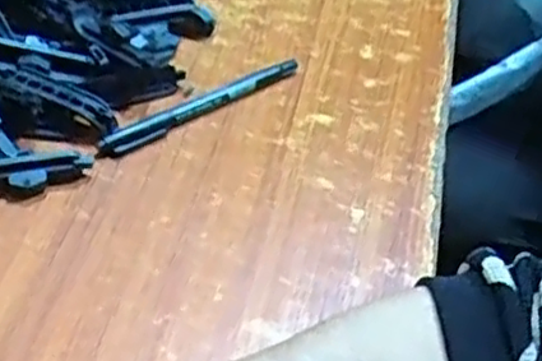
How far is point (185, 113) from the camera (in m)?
0.487
